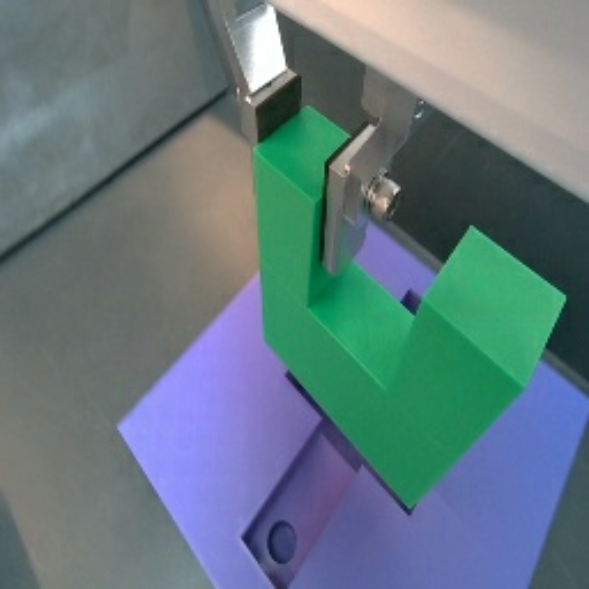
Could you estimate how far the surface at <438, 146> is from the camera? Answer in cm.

The camera sees the surface at <438, 146> at a depth of 33.4 centimeters.

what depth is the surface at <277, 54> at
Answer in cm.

The distance between the lens and the surface at <277, 54> is 12.7 centimeters.

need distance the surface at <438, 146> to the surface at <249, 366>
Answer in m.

The real-world distance between the surface at <438, 146> and the surface at <249, 366> is approximately 0.234 meters.

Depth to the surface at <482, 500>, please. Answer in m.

Measured from the camera, the surface at <482, 500> is 0.218 meters away.

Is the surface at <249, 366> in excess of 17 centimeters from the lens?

Yes.

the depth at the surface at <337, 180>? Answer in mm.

From where the picture was taken, the surface at <337, 180> is about 110 millimeters away.

